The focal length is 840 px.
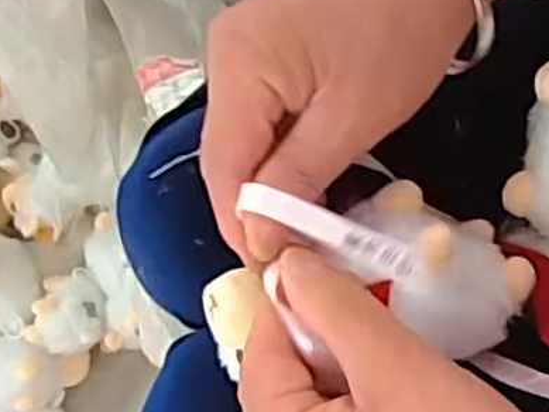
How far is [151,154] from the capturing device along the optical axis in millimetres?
388

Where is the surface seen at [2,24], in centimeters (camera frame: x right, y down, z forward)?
(-17.6, -11.8, 59.6)

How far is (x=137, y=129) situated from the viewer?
0.675m

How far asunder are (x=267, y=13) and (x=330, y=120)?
1.58 inches

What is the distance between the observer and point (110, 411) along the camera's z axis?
810mm

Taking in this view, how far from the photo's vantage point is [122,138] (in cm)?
68.2

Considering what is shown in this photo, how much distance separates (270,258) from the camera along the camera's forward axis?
29.4 cm

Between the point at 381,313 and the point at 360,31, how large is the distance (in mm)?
94

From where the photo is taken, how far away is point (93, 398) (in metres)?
0.817

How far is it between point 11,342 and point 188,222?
1.441 feet

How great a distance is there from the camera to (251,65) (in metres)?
0.282

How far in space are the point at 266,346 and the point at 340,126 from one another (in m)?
0.079

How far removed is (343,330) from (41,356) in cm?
54.2

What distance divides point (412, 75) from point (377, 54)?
0.017 meters

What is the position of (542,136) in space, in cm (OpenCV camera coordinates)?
(11.0, -2.9, 33.7)

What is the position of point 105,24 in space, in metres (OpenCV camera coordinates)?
(-0.148, -0.161, 0.797)

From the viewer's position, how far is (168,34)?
0.681 meters

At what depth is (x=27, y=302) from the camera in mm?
762
